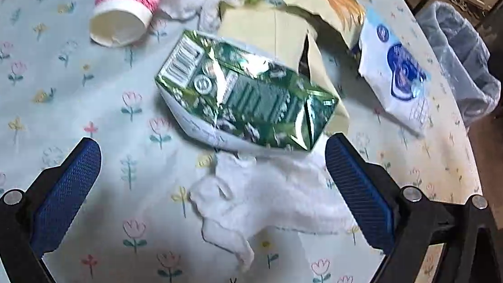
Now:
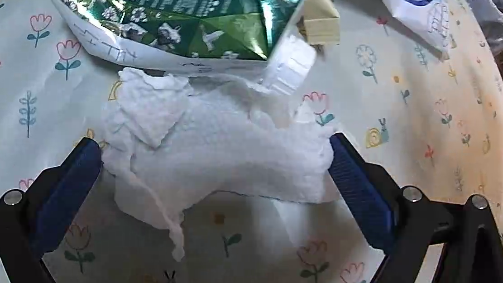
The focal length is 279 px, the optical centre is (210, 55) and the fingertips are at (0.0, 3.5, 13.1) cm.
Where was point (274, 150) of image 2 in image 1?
[304, 201]
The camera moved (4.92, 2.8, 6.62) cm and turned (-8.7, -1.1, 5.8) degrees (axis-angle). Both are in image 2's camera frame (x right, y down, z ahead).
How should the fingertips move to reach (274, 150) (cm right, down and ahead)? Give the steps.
Match in image 1: (304, 201)
Lens distortion: too large to triangulate
Depth ≈ 10.4 cm
Right of the camera ≈ 2.5 cm
Down from the camera ≈ 3.7 cm
From the fingertips = (right, down, depth) − fingertips = (2.5, 3.7, 10.4) − (0.0, 3.5, 13.1) = (2.5, 0.2, -2.7) cm
Is that point where the fingertips would close? maybe
